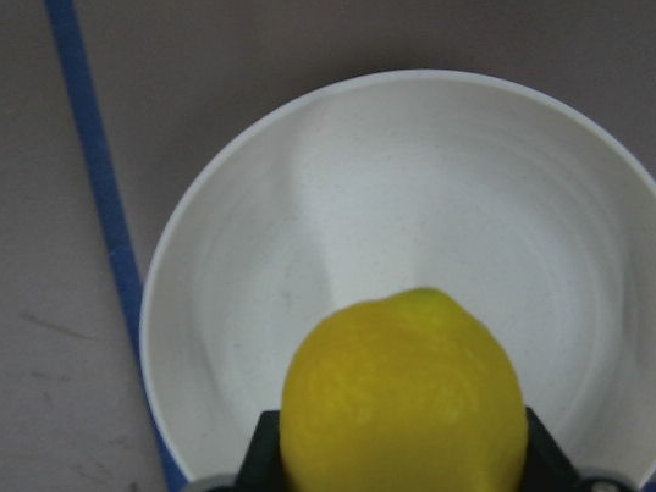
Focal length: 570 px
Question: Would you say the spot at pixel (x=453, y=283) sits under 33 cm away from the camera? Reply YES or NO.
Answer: YES

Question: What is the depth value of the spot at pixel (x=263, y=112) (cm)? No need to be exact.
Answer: 21 cm

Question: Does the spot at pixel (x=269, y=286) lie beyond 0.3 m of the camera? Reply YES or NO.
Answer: NO

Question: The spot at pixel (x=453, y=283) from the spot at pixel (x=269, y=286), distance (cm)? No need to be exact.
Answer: 7 cm

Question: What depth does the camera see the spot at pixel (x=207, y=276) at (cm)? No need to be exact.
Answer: 21 cm

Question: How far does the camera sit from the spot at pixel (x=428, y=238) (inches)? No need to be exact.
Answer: 8 in

